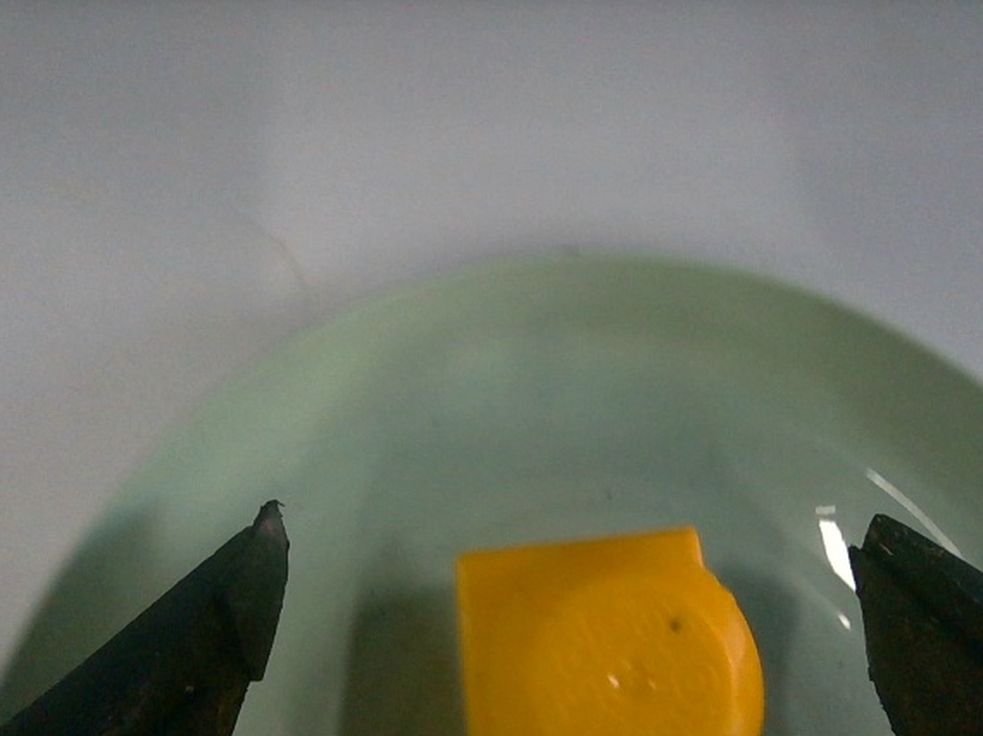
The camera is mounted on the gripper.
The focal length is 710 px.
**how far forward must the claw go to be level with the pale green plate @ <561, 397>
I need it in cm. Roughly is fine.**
4 cm

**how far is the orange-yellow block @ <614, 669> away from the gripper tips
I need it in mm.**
22 mm

